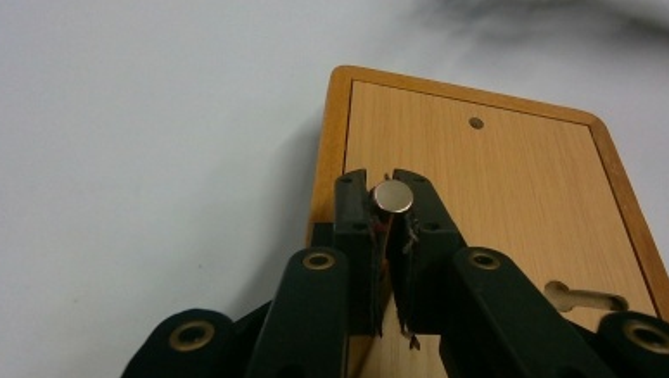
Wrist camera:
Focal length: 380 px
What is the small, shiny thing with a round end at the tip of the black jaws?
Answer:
It looks like a small metal piece with a round, flat end, though I can't tell exactly what it's for.
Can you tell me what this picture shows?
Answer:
A black gripper holds a small round-ended metal piece over a wooden panel with a raised border, a round hole and a keyhole-shaped slot, all on a pale surface.
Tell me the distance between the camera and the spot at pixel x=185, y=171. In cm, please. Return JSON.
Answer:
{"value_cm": 16.1}
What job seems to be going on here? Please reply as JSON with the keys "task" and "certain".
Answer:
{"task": "holding a small metal piece over a wooden panel, perhaps to place or insert it", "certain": false}
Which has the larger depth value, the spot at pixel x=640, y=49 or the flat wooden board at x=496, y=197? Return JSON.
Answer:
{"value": "spot at pixel x=640, y=49"}
